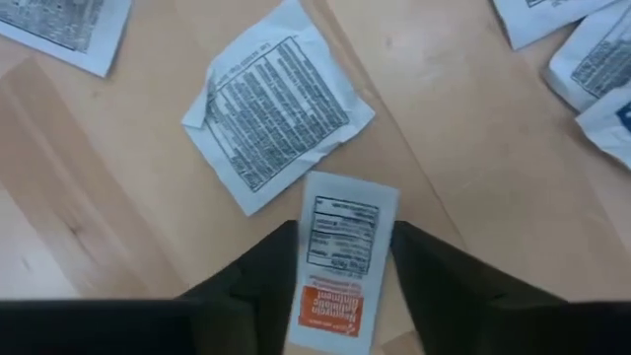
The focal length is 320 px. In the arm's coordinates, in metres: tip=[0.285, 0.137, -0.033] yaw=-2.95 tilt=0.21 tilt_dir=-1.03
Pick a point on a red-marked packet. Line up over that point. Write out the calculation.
Red-marked packet: pixel (349, 205)
Spot straight below the gripper: (346, 233)
Gap right in the picture ≈ 0.001 m
Gap up in the picture ≈ 0.015 m
Picture right, in the arm's axes = (cos(yaw), sin(yaw)) = (cos(-2.95), sin(-2.95)) = (-0.982, -0.190)
Picture up, in the arm's axes = (-sin(yaw), cos(yaw)) = (0.190, -0.982)
Move = gap right * picture right + gap up * picture up = 0.001 * (-0.982, -0.190) + 0.015 * (0.190, -0.982) = (0.002, -0.015) m
Goal = tip + move = (0.285, 0.137) + (0.002, -0.015) = (0.287, 0.122) m
Length of the move = sqrt(0.002^2 + (-0.015)^2) = 0.015 m
Already lined up (within 0.02 m)? 0.015 < 0.02, so yes
